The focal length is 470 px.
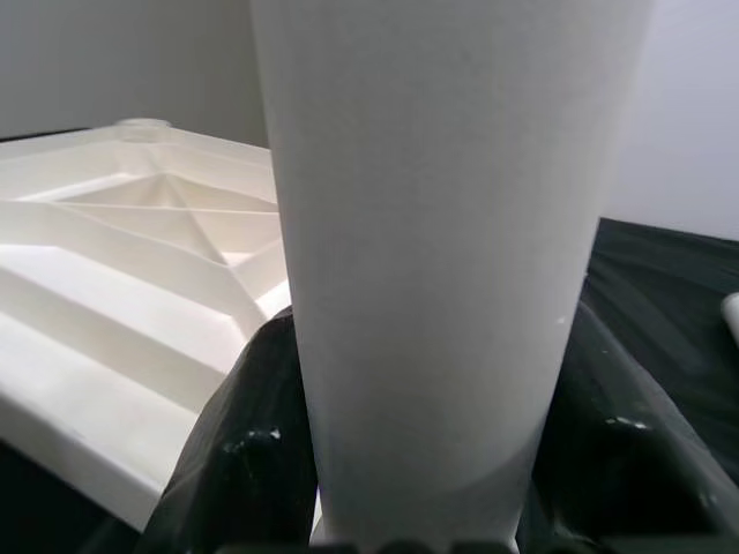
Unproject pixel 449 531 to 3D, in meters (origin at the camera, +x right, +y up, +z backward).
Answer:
(0.011, -0.037, -0.066)

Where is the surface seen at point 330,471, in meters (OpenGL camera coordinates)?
(-0.006, -0.029, -0.067)

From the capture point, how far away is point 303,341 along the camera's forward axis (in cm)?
6.1

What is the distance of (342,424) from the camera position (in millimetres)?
61

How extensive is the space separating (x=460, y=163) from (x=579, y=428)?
0.115 feet

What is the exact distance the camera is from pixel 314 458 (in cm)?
6.8

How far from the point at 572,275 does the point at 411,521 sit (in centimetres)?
4.1

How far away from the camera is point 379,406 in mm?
57

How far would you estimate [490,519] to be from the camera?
0.066 m

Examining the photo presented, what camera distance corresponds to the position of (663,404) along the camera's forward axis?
5.7 cm

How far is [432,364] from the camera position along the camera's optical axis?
5.4 centimetres

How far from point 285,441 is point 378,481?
15mm

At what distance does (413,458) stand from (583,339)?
0.028 meters

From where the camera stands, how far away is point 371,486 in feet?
0.209

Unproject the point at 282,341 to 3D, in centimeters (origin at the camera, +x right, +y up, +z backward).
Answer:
(-1.3, -1.0, -6.9)

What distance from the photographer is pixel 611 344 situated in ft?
0.207
